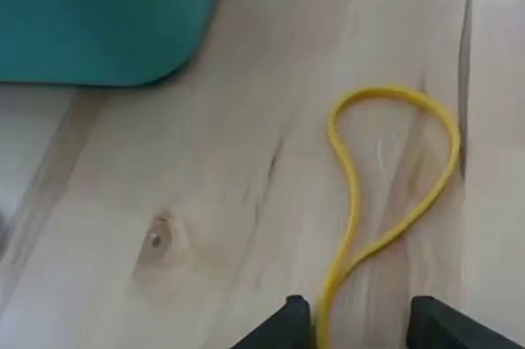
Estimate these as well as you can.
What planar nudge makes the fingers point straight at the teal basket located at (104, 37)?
left 7.1 centimetres; up 6.6 centimetres
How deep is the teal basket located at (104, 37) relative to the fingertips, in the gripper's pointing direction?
3.6 centimetres
